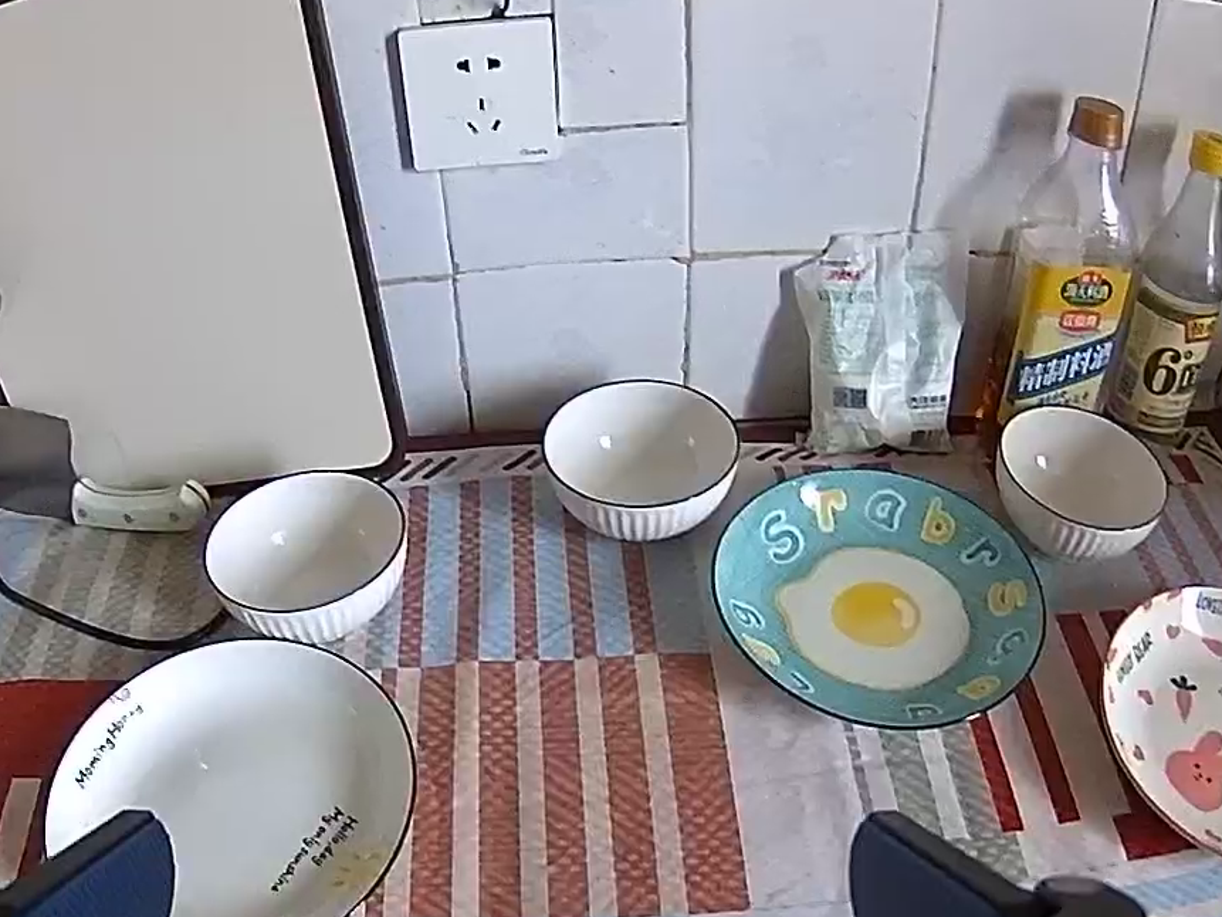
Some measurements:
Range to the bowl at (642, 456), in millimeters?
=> approximately 669 mm
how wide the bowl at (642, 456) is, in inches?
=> approximately 4.6 in
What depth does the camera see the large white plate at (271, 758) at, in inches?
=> approximately 22.3 in
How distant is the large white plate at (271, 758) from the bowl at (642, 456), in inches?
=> approximately 11.7 in
